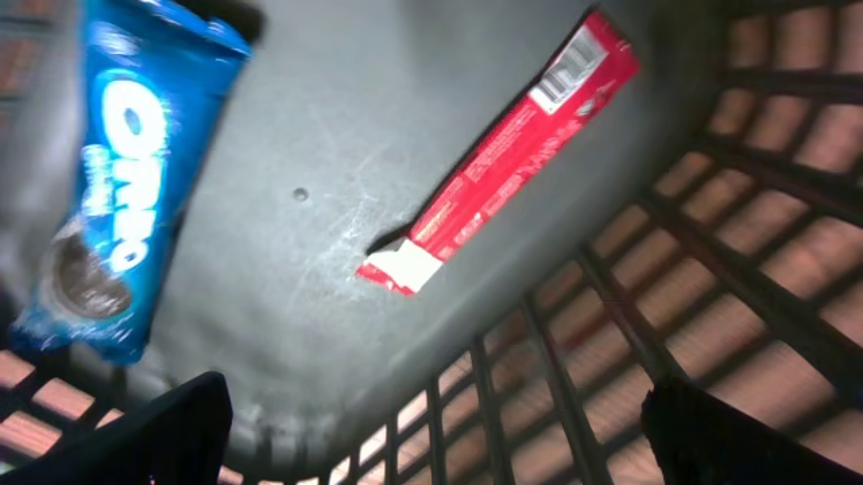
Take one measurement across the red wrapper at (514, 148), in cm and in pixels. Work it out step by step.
True size ~ 15.3 cm
Opposite edges: (385, 287), (619, 37)
Apparent size = sqrt((619 - 385)**2 + (287 - 37)**2) = 342 px
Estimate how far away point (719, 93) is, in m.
0.173
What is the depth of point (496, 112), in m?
0.191
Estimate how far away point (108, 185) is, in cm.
18.6
